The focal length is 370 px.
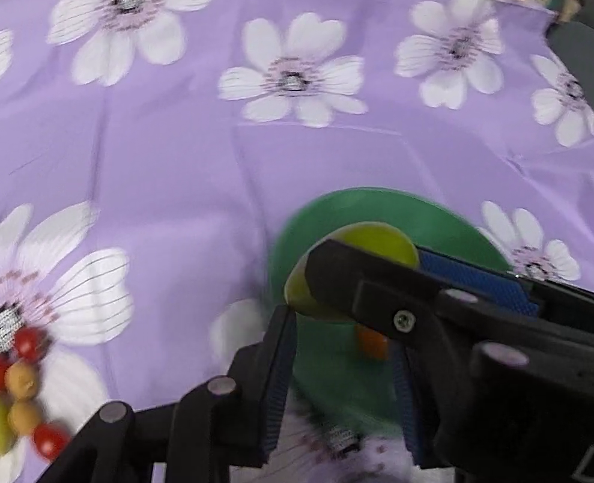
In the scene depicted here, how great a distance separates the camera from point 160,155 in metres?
0.381

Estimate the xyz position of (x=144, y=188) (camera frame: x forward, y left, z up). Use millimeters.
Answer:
(339, 152, 50)

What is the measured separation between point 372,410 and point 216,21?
0.528 meters

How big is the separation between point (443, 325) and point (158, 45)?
538mm

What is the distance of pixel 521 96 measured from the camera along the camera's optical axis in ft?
1.877

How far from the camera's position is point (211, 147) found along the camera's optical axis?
0.398m

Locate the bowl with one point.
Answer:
(345, 216)

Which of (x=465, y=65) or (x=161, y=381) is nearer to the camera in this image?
(x=161, y=381)

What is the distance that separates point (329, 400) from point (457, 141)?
522 mm

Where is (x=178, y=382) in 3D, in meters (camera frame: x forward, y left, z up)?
(0.236, 0.085, -0.098)

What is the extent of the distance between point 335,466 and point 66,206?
12.15 inches

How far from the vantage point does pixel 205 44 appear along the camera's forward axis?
1.559ft

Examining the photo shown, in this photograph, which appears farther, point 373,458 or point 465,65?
point 465,65

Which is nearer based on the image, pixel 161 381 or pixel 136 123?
pixel 161 381

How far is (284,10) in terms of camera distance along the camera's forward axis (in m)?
0.500

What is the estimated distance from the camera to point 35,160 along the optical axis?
1.117 feet

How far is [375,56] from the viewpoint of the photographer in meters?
0.574

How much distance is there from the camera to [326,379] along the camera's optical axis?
253 millimetres
